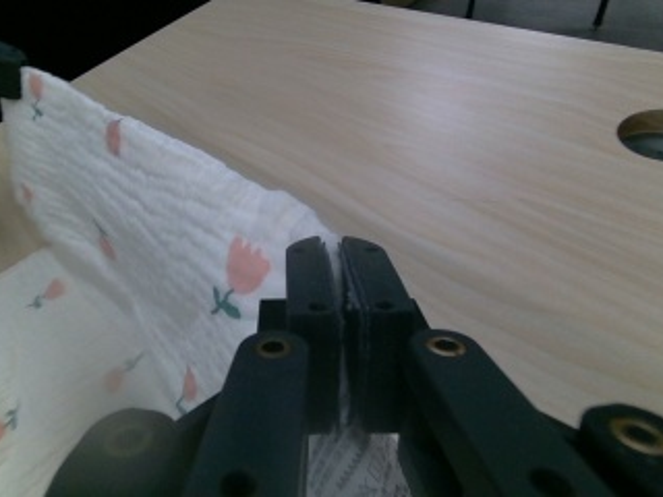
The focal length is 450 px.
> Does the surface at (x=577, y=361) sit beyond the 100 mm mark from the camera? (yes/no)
yes
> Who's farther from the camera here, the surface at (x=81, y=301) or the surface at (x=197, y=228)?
I'd go with the surface at (x=81, y=301).
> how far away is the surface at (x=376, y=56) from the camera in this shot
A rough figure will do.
406 mm from the camera.
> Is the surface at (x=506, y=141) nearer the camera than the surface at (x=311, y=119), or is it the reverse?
Pretty sure it's the surface at (x=506, y=141).
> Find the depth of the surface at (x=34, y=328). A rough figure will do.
Depth: 270 mm.
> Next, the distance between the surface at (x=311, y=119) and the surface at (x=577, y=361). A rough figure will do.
I'd say 252 mm.
